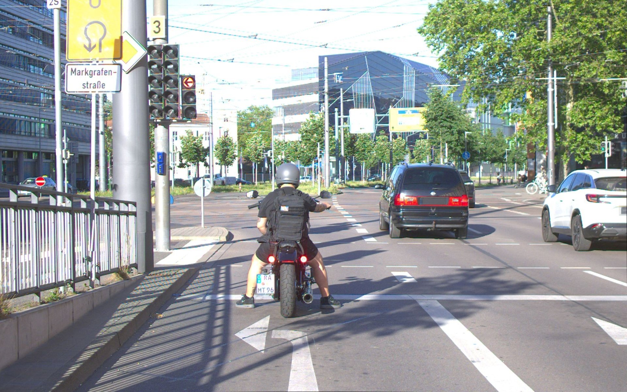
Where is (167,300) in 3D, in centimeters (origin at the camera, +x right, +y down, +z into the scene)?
(-159, 119, 1234)

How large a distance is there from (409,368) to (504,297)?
5.10m

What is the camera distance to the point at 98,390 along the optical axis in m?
7.70

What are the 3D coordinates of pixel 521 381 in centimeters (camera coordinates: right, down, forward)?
(154, 138, 821)

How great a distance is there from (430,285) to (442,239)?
31.3 ft

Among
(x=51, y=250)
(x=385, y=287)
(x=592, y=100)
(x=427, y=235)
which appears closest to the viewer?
(x=51, y=250)

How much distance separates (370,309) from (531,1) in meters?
61.6

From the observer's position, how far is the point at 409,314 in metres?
12.1

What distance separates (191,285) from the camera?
575 inches

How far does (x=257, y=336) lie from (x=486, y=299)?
13.2 ft

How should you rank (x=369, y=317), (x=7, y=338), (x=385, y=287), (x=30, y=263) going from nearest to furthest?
(x=7, y=338)
(x=30, y=263)
(x=369, y=317)
(x=385, y=287)

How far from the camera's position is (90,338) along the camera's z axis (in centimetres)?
920

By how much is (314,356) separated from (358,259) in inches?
383

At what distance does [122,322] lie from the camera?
10.3 m

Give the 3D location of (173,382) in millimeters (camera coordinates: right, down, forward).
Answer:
(-984, 1351, 7999)

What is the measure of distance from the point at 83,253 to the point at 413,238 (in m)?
14.3

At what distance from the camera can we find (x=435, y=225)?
24247 millimetres

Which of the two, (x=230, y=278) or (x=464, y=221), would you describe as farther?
(x=464, y=221)

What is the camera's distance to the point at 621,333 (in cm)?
1062

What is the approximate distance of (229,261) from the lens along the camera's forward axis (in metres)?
18.4

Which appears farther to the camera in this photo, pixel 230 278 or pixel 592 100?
pixel 592 100

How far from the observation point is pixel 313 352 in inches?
371

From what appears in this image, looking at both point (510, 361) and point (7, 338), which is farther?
point (510, 361)
